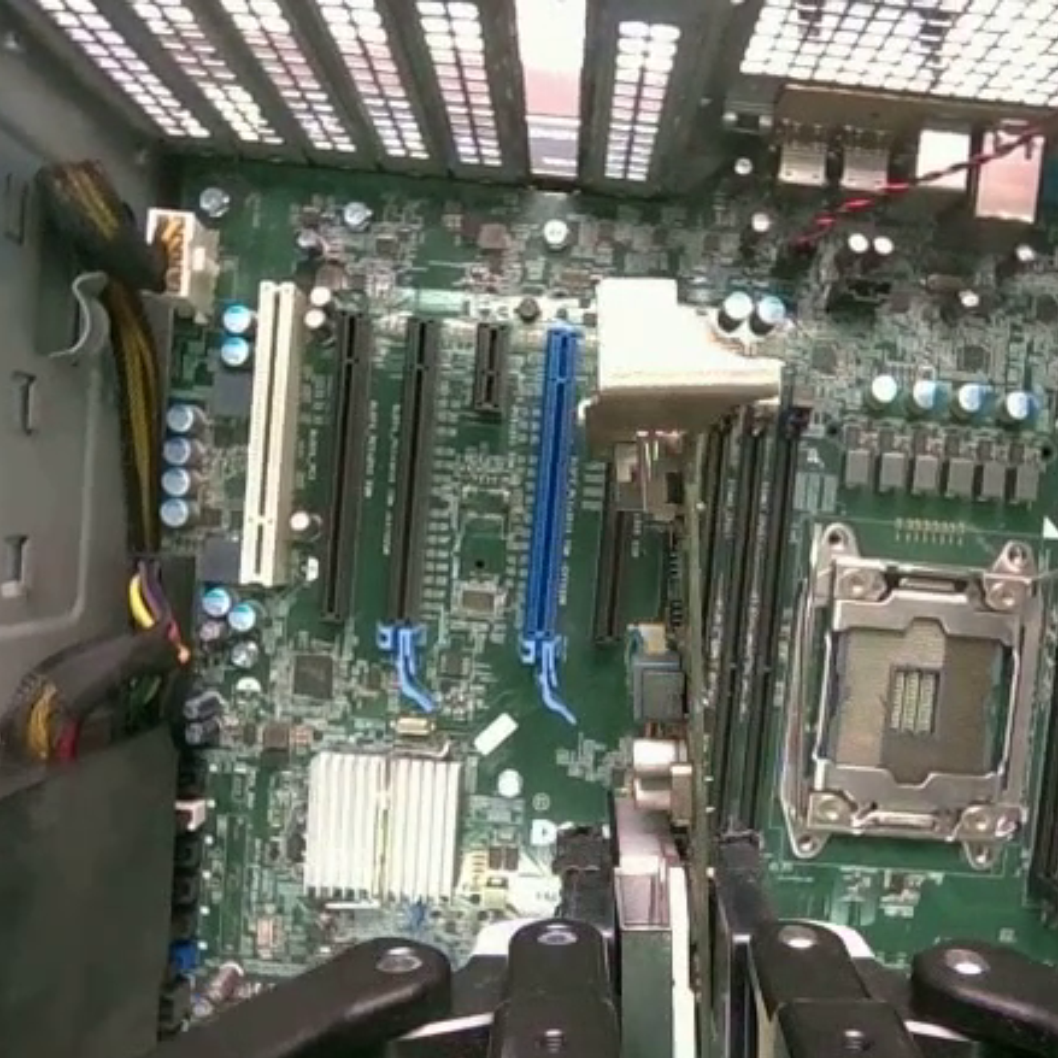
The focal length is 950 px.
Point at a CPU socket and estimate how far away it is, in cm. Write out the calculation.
Position in the image: (912, 656)
Endpoints: (900, 837), (920, 565)
Size in the image = √((920 − 900)² + (837 − 565)²) = 273 px
Actual size ≈ 8.3 cm
Depth = focal length × actual size ÷ size in the image = 950 × 8.3 ÷ 273 = 28.9 cm
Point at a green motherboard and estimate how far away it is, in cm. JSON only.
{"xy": [933, 488], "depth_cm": 28.7}
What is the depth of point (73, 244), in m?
0.215
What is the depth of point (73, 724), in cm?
21.8
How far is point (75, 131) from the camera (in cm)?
23.0
